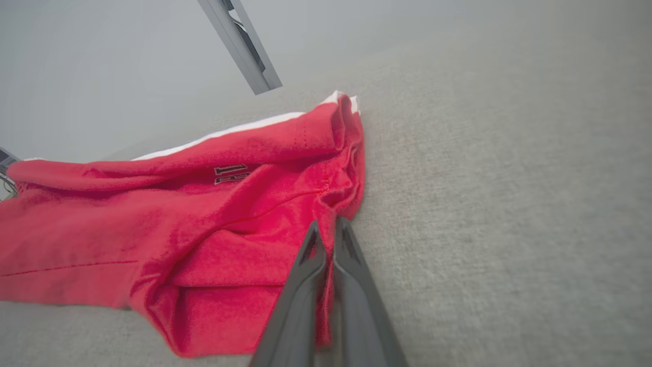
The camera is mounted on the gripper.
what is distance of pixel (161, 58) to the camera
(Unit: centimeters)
about 54.4 cm
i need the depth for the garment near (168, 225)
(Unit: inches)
about 4.7 in
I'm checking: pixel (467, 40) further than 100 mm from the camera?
yep
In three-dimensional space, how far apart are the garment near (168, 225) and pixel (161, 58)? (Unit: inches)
about 24.1 in
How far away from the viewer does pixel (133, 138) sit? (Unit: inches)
about 28.6 in
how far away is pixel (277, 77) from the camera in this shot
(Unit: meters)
about 0.571 m
